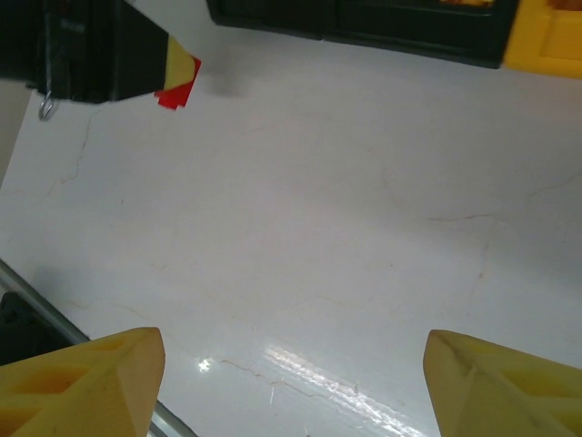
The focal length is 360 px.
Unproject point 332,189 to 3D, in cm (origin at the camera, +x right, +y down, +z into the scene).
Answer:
(3.1, -2.1, 26.0)

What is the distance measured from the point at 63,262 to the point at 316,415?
357mm

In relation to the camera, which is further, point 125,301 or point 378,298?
point 125,301

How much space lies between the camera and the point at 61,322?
40.9 cm

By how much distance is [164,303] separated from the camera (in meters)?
0.329

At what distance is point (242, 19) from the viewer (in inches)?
11.50

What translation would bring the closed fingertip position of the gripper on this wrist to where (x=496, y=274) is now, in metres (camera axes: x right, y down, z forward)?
(0.115, -0.002, 0.104)

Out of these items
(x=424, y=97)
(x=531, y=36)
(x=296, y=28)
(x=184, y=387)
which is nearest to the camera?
(x=531, y=36)

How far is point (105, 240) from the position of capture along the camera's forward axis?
1.281ft

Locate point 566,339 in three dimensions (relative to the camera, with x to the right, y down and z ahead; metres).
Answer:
(0.140, 0.061, 0.178)

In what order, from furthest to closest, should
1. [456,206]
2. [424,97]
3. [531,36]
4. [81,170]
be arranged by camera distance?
1. [81,170]
2. [424,97]
3. [456,206]
4. [531,36]

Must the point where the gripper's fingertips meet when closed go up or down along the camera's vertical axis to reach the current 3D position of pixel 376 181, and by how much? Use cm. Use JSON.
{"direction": "up", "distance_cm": 5.9}

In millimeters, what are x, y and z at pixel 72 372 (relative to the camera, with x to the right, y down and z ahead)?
(-44, 31, 71)

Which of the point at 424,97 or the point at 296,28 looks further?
the point at 296,28

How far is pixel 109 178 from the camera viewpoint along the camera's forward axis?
40.7 cm

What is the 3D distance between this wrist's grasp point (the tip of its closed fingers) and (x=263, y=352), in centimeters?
18.6

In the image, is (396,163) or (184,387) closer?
(396,163)

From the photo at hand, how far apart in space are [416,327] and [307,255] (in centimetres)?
8.7

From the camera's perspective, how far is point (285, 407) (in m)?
0.250

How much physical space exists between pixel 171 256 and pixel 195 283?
42 mm

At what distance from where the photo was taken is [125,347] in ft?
0.257

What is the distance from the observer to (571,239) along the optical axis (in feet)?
0.603

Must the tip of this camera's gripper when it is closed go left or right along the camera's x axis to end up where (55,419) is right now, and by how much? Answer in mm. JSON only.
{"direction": "left", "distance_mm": 37}

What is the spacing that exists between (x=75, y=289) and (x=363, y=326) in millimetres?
340

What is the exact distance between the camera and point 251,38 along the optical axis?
329 mm

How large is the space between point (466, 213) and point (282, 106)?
0.166 metres

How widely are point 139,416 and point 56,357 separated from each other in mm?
23
